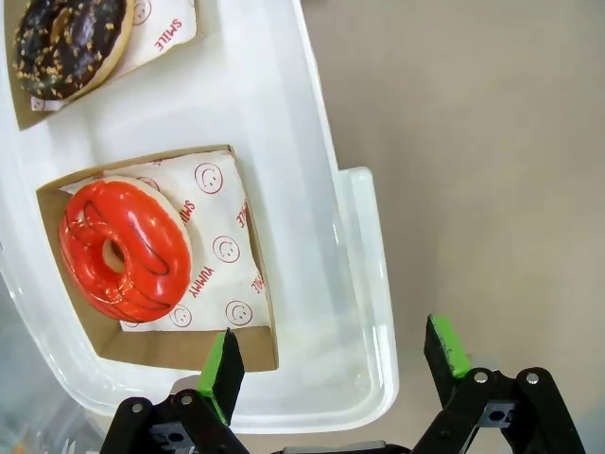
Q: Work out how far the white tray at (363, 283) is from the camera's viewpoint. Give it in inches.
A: It's 7.1 in away.
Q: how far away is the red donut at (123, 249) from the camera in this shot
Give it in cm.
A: Close to 17.1 cm.
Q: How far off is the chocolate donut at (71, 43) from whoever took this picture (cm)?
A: 13.2 cm from the camera.
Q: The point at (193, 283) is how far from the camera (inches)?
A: 8.3 in, roughly.
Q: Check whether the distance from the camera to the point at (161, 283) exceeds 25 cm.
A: No
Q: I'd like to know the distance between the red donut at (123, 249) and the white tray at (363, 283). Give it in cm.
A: Close to 13.2 cm.
